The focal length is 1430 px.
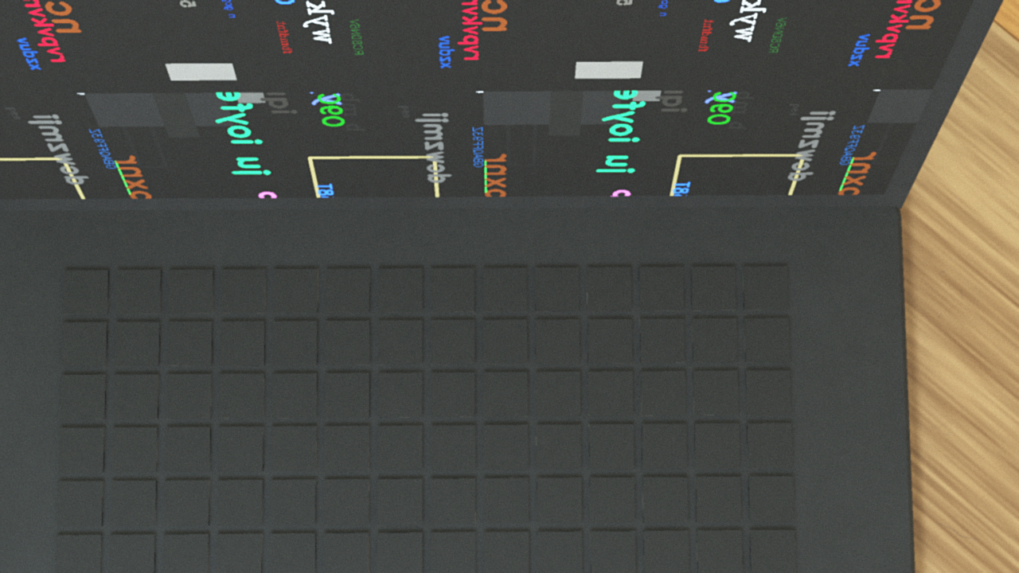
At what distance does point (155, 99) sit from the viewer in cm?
46.2

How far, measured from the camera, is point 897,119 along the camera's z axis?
0.476m

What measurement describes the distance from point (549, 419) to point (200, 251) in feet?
0.464

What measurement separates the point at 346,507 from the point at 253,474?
36mm

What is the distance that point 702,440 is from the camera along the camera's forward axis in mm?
516

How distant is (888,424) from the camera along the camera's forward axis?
20.39 inches

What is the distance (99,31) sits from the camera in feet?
1.409

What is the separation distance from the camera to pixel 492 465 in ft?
1.687

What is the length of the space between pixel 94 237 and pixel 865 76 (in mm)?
278

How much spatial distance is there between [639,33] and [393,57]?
0.076m

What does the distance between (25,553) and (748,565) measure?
0.844 feet

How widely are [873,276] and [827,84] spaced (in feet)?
0.314

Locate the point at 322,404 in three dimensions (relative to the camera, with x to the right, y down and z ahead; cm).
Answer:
(-6.7, 4.3, 51.7)

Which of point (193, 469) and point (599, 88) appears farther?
point (193, 469)

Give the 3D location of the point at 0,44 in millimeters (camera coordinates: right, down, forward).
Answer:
(-154, -73, 435)

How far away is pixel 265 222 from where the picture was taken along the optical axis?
0.525 m

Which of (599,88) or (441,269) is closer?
(599,88)

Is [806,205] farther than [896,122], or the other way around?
[806,205]

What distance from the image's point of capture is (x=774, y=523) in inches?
20.21

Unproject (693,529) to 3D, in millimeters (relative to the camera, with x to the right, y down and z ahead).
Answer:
(66, 87, 513)

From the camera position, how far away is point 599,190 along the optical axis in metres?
0.515
